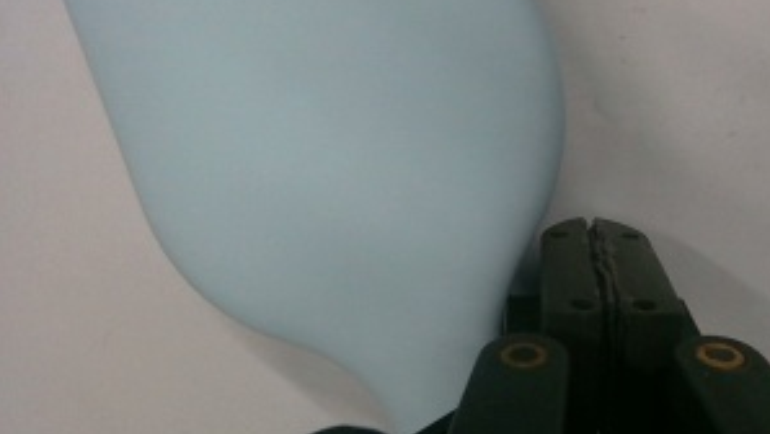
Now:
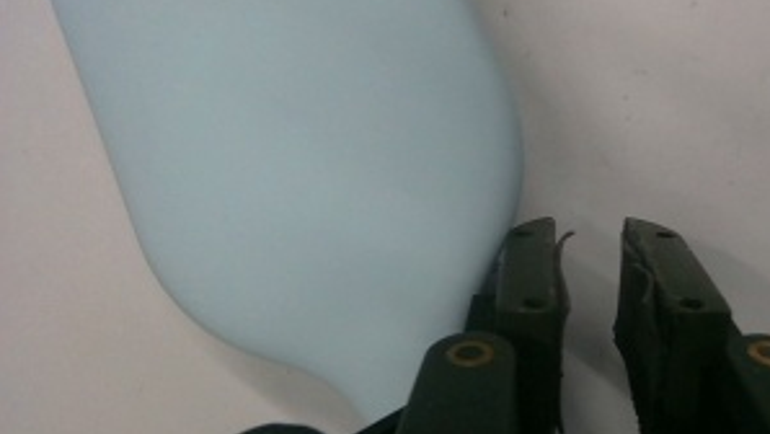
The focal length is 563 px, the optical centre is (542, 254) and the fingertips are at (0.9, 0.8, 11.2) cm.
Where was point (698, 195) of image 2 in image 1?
[698, 146]
